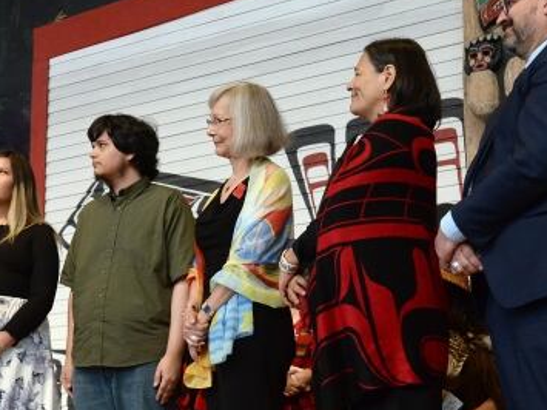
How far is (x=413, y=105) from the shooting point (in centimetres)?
258

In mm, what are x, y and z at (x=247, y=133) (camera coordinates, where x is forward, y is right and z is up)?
(2977, -68, 183)

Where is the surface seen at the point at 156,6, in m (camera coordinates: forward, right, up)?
(6.91, -0.70, 1.18)

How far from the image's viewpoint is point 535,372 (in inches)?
82.9

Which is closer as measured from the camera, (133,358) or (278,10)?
(133,358)

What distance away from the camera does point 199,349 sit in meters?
2.88

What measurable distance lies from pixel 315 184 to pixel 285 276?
11.4 feet

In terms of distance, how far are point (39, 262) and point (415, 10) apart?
311cm

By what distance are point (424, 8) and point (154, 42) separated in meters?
1.79

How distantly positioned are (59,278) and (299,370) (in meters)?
0.85

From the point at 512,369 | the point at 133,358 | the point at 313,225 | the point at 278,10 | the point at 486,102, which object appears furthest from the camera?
the point at 278,10

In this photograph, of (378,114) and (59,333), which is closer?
(378,114)

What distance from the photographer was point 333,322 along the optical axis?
7.88 ft

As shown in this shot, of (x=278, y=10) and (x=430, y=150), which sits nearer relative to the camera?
(x=430, y=150)

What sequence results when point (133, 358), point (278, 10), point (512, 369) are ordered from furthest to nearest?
point (278, 10) → point (133, 358) → point (512, 369)

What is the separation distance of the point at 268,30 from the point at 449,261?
4362 mm

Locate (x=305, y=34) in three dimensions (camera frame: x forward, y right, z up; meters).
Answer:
(6.32, 0.17, 0.92)

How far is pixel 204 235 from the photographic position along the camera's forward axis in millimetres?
3026

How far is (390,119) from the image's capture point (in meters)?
2.51

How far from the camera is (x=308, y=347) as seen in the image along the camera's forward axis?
156 inches

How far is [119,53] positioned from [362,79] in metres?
4.60

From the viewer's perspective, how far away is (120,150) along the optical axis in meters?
3.33

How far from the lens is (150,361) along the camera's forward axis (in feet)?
10.1
